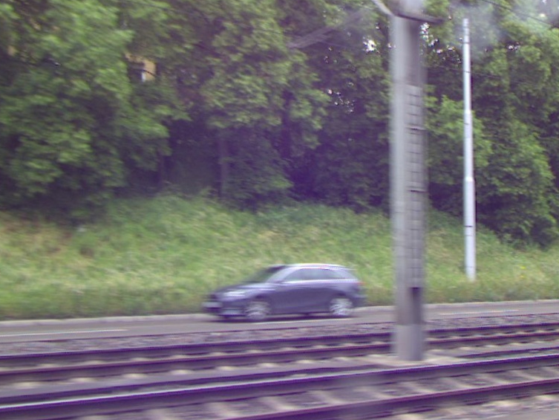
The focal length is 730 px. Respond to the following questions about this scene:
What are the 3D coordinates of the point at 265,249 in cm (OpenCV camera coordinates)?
(-48, 132, 2527)

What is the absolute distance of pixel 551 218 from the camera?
35.2 meters

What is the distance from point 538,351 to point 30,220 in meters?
16.4

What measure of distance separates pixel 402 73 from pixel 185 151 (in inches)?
1048

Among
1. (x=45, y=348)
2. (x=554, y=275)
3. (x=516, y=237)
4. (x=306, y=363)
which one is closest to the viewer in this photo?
(x=306, y=363)

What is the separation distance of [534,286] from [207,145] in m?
17.3

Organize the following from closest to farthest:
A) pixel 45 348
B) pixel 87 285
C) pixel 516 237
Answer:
pixel 45 348 < pixel 87 285 < pixel 516 237

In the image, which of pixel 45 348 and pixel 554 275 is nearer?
pixel 45 348

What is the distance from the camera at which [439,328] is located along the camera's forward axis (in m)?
14.4

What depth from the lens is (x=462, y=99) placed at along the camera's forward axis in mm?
29024

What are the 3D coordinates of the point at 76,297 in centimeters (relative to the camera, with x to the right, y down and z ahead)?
(-532, 222, 1932)

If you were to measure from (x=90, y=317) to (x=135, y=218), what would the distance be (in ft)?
20.5

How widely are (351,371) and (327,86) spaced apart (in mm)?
23545

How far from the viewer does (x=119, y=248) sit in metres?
22.6

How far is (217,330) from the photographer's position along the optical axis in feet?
42.8

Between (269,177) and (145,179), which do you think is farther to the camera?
(145,179)

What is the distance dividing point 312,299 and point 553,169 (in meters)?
23.7

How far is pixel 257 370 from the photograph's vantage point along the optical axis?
30.2ft

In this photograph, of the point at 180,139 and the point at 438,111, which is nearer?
the point at 438,111

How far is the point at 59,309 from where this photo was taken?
18.9m

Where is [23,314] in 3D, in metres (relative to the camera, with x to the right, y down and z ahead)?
(-6.37, 2.51, 18.38)

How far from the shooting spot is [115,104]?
893 inches

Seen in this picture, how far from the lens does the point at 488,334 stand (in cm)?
1295
